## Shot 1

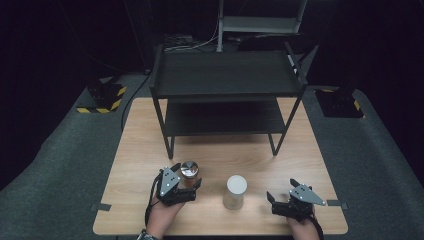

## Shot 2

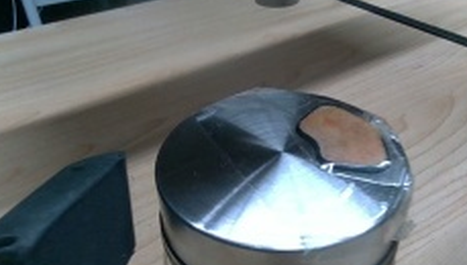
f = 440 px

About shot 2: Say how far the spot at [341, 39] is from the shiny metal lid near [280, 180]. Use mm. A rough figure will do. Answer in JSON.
{"value_mm": 249}
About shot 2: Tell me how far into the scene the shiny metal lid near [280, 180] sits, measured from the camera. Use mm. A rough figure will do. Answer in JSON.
{"value_mm": 61}
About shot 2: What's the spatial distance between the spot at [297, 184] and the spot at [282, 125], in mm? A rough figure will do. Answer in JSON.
{"value_mm": 14}
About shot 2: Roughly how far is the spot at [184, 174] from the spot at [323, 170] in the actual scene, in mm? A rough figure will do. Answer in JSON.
{"value_mm": 20}
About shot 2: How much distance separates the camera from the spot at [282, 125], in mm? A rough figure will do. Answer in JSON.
{"value_mm": 72}
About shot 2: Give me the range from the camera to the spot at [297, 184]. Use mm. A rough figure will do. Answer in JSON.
{"value_mm": 60}
